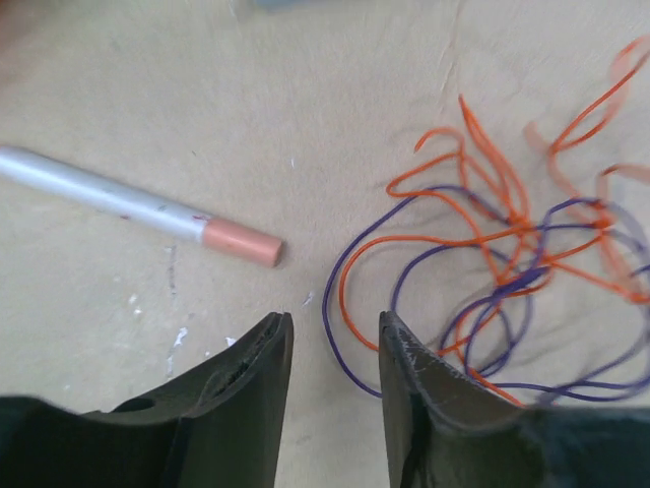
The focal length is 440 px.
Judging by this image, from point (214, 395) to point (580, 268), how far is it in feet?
0.585

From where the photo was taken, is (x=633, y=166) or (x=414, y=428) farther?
(x=633, y=166)

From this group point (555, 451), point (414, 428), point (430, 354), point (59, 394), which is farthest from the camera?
point (59, 394)

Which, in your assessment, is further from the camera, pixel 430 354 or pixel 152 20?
pixel 152 20

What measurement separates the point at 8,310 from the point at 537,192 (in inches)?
9.10

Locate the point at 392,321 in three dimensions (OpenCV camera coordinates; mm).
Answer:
(21, 23, 130)

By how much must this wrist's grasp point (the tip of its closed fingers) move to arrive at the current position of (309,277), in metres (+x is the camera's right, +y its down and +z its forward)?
(-0.010, -0.012, 0.040)

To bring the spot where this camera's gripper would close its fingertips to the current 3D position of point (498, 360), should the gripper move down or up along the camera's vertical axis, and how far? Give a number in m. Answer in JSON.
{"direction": "down", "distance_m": 0.025}

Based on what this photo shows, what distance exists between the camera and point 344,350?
0.612ft

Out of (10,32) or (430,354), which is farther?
(10,32)

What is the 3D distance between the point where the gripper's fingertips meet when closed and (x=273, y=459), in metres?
0.046

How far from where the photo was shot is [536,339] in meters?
0.189

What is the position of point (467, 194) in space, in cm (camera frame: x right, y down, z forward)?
(6.4, -2.2, 19.3)

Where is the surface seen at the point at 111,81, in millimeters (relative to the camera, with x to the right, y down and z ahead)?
(-90, -69, 192)

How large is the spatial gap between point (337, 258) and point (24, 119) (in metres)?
0.142

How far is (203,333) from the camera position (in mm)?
186

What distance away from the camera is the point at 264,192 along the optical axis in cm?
19.0

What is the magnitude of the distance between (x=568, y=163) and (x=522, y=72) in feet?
0.155

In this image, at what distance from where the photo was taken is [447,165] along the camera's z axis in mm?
193

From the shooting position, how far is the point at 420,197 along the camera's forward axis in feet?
0.630

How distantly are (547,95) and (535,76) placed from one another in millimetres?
10

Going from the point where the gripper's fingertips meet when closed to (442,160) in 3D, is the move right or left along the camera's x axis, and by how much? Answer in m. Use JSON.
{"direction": "right", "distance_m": 0.050}

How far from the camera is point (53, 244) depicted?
0.612 feet

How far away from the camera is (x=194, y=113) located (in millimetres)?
192

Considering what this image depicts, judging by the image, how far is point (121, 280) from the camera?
0.611 ft

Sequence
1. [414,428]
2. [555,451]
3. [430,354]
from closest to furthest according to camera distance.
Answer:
[555,451]
[414,428]
[430,354]

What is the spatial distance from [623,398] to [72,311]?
244 mm
